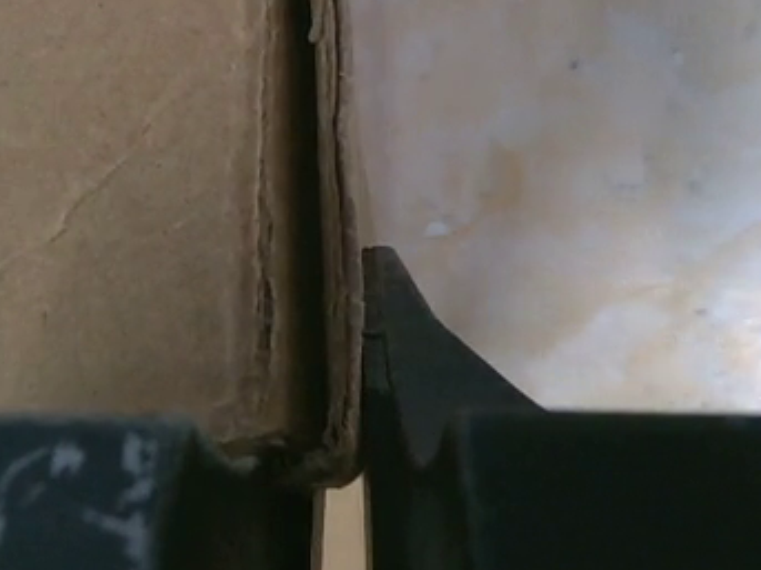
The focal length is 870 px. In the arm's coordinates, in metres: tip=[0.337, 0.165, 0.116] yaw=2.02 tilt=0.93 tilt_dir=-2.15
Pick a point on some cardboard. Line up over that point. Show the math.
Cardboard: pixel (5, 145)
Spot straight below the gripper: (560, 199)
Error right in the image: about -0.001 m
Error up in the image: about 0.027 m
Image right, in the arm's axes = (cos(yaw), sin(yaw)) = (cos(2.02), sin(2.02)) = (-0.434, 0.901)
Image up, in the arm's axes = (-sin(yaw), cos(yaw)) = (-0.901, -0.434)
Move = error right * image right + error up * image up = -0.001 * (-0.434, 0.901) + 0.027 * (-0.901, -0.434) = (-0.024, -0.013) m
New position = tip + move = (0.337, 0.165) + (-0.024, -0.013) = (0.313, 0.152) m
Distance to move = sqrt((-0.024)^2 + (-0.013)^2) = 0.027 m
Lined up to begin with (within 0.02 m)? 0.027 >= 0.02, so no
